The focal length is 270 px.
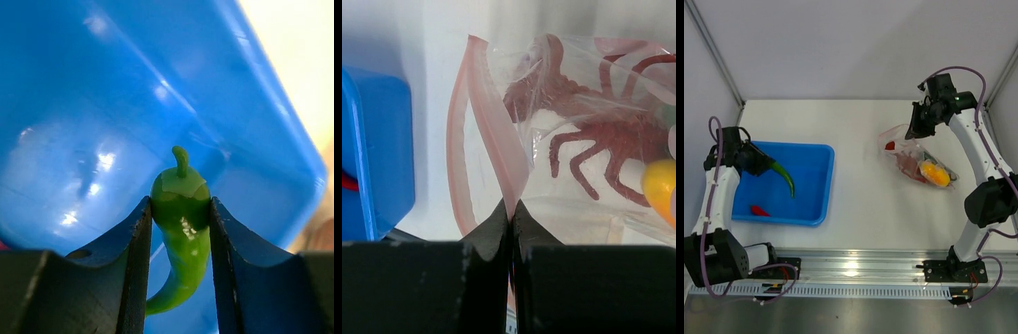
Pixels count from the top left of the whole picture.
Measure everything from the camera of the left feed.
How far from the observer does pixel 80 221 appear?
0.300 metres

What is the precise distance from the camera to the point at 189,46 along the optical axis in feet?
0.724

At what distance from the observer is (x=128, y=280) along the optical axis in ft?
0.254

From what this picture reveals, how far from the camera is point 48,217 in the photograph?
0.922 feet

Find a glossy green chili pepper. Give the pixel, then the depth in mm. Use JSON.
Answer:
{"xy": [185, 257], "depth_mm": 147}

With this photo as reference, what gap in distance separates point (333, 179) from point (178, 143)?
1.339ft

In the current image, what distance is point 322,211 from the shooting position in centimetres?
57.3

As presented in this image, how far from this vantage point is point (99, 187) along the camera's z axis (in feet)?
0.972

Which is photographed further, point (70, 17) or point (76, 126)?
point (76, 126)

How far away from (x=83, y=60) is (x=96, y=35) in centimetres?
2.5

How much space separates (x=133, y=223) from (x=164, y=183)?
3.8 cm

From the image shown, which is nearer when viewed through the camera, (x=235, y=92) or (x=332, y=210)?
(x=235, y=92)

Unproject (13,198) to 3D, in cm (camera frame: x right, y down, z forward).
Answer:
(-14.2, 2.8, 25.9)

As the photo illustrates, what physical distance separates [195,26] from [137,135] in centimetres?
13.1

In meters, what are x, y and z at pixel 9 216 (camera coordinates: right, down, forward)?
(-0.147, 0.047, 0.263)

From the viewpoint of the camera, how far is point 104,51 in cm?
25.0

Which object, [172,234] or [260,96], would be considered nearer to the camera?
[172,234]

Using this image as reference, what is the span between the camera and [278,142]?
263mm
